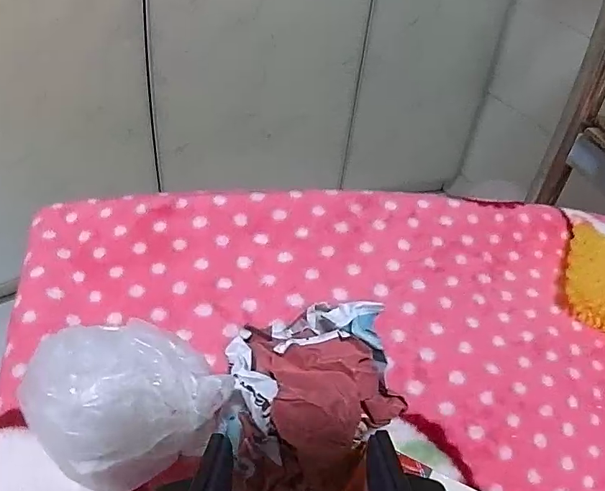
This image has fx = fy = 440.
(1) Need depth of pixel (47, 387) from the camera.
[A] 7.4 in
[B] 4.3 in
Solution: [B]
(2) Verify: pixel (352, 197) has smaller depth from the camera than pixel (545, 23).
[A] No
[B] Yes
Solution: [B]
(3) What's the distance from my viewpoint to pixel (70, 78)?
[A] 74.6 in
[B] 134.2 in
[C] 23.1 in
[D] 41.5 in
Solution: [C]
